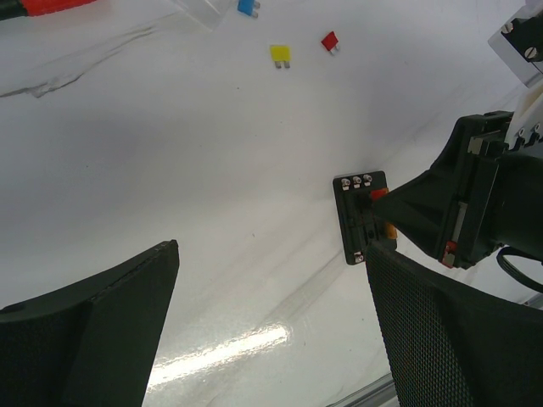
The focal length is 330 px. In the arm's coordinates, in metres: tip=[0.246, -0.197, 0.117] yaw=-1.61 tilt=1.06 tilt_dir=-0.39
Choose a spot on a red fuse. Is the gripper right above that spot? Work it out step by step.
Red fuse: pixel (331, 41)
Spot straight below the gripper: (184, 240)
Gap right in the picture ≈ 0.141 m
Gap up in the picture ≈ 0.194 m
Picture right, in the arm's axes = (cos(yaw), sin(yaw)) = (cos(-1.61), sin(-1.61)) = (-0.039, -0.999)
Picture up, in the arm's axes = (-sin(yaw), cos(yaw)) = (0.999, -0.039)
Move = gap right × picture right + gap up × picture up = 0.141 × (-0.039, -0.999) + 0.194 × (0.999, -0.039) = (0.188, -0.148) m
Goal = tip + move = (0.246, -0.197) + (0.188, -0.148) = (0.434, -0.345) m
Distance to move = √(0.188² + (-0.148)²) = 0.239 m
Lined up (within 0.02 m)? 0.239 ≥ 0.02, so no
